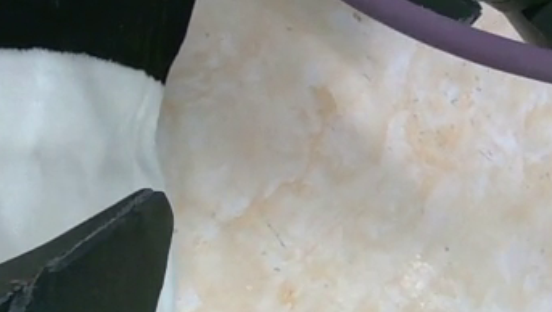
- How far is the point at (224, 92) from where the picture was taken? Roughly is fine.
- 40cm
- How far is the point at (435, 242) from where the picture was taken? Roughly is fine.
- 43cm
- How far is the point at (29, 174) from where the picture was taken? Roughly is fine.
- 22cm
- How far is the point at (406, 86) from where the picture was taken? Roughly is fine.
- 43cm
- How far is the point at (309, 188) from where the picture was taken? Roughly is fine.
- 41cm
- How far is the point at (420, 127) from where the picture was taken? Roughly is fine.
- 43cm
